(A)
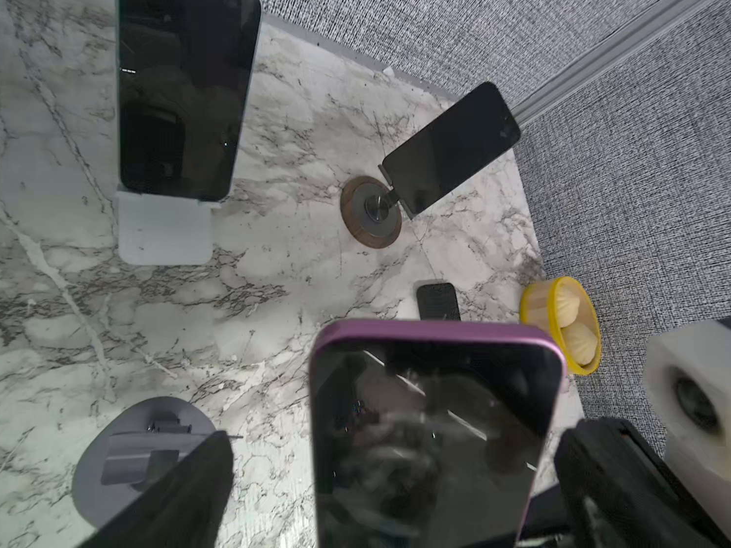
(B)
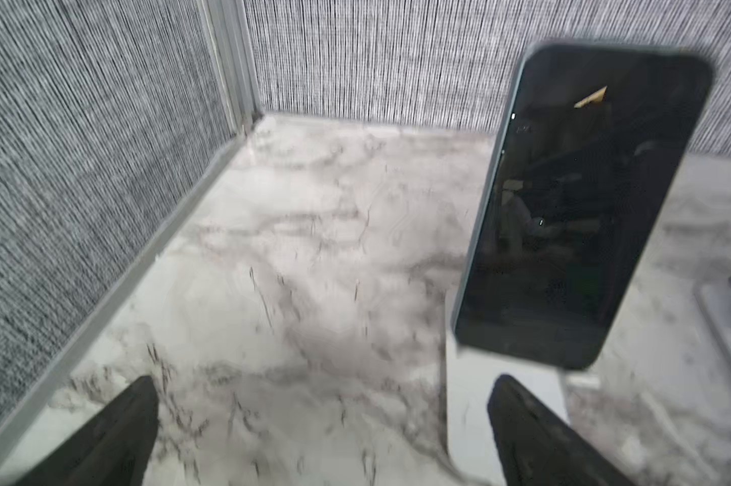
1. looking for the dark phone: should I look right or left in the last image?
Right
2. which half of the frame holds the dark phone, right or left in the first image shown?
Left
